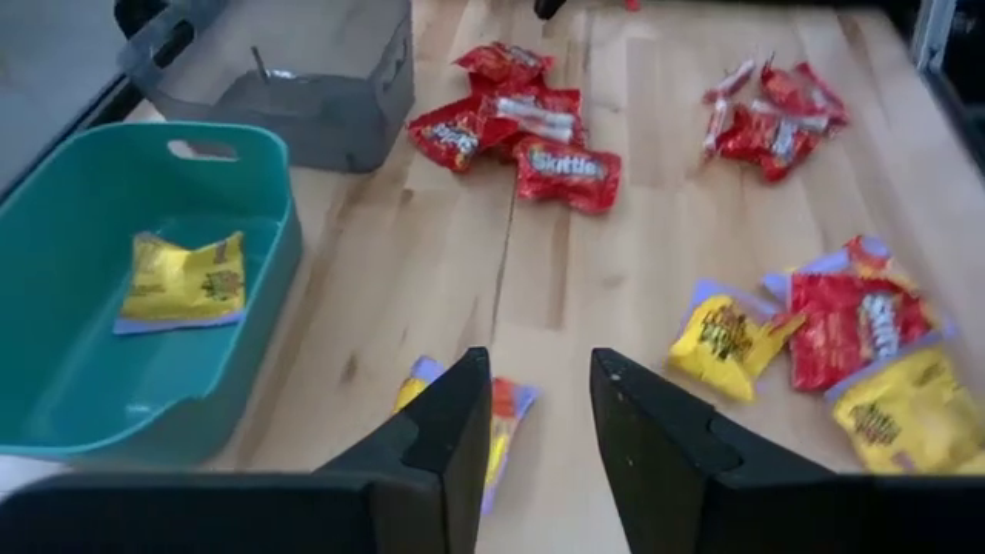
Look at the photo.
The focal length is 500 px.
Operator: Confirm or deny: the yellow packet @ (736, 333) is wider than 8 cm.
1) Yes 2) No
Robot: 2
Operator: How much distance separates the camera from the yellow packet @ (736, 333)?
1) 29.2 cm 2) 16.4 cm
Robot: 1
